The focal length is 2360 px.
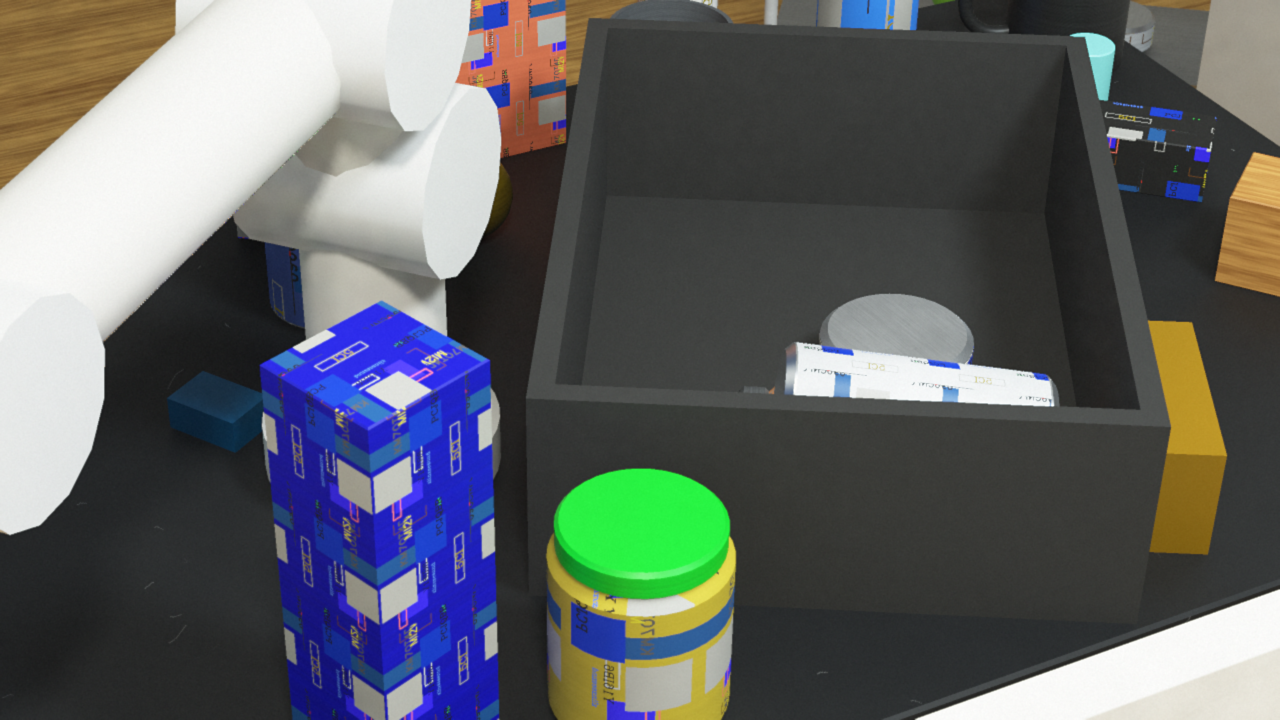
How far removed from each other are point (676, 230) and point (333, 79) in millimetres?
450

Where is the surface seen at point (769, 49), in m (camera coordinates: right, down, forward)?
(0.078, -0.187, 1.426)

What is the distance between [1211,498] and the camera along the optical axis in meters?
1.187

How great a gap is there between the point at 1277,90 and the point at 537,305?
0.728 metres

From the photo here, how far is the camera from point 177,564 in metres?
1.189

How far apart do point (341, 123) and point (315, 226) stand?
0.218 ft

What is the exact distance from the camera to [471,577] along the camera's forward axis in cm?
101.5

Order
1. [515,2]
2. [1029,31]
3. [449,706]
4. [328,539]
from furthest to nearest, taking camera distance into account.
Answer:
[1029,31]
[515,2]
[449,706]
[328,539]

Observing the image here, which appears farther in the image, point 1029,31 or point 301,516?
point 1029,31

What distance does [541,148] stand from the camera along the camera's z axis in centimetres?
154.3

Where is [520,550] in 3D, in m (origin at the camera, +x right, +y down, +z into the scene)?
(-0.061, 0.097, 1.202)

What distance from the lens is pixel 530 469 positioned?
112.8 centimetres

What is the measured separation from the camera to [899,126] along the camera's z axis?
145.0cm

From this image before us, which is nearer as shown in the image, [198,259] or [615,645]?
[615,645]

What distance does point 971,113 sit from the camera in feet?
4.733

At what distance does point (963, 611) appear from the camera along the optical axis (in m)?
1.163

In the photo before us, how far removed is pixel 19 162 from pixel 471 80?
5.624 feet
